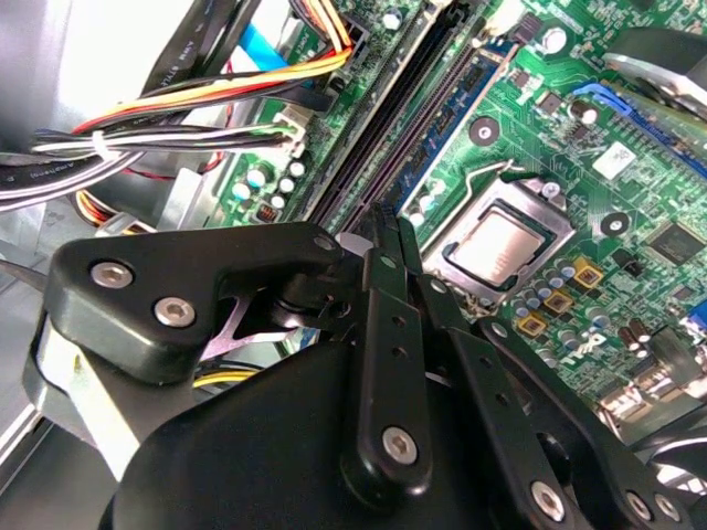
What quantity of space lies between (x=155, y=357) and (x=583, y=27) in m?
0.17

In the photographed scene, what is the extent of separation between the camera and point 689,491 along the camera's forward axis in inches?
6.96

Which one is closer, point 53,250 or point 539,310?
point 53,250

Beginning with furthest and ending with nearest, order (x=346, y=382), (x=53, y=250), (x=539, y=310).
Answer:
(x=539, y=310), (x=53, y=250), (x=346, y=382)

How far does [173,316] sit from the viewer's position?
0.07 metres

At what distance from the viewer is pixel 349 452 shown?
2.55 inches

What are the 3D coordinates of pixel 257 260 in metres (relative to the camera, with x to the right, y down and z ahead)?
(-0.021, 0.000, 0.100)

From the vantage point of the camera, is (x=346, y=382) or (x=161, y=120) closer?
(x=346, y=382)

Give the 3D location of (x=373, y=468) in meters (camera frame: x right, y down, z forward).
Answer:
(0.003, 0.029, 0.061)

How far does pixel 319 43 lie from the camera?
0.16 metres

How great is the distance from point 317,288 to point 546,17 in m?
0.13

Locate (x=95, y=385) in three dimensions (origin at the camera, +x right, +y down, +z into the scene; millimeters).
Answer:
(-42, 20, 71)

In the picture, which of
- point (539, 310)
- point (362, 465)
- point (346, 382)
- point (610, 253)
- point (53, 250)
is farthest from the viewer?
point (539, 310)

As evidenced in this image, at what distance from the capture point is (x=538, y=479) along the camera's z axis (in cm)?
7.0

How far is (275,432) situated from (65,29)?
202 millimetres

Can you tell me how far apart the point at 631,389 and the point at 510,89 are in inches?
7.25

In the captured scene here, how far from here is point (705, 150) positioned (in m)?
0.13

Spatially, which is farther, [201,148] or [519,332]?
[519,332]

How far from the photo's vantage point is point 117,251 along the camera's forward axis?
0.08 metres

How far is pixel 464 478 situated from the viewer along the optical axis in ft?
0.24

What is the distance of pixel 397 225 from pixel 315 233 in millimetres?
44

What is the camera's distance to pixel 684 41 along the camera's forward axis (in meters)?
0.10

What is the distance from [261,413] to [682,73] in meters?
0.12
